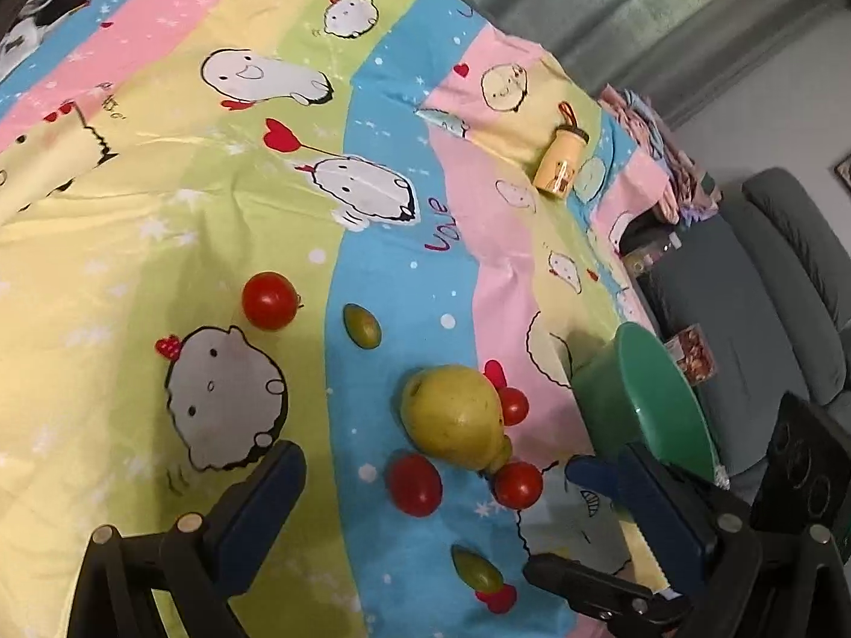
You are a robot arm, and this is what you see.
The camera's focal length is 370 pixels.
Question: Looking at the yellow pear at (451, 413), how wide is it? Answer in a sentence.
Answer: It's about 5.2cm across.

Question: Work out how far the yellow pear at (451, 413) is from the camera's viewpoint. Answer in a sentence.
Answer: It's about 18.4cm away.

Question: I'd like the distance from the camera to the cloth at (311, 115). Answer in a sentence.
Answer: I'd say 29.7cm.

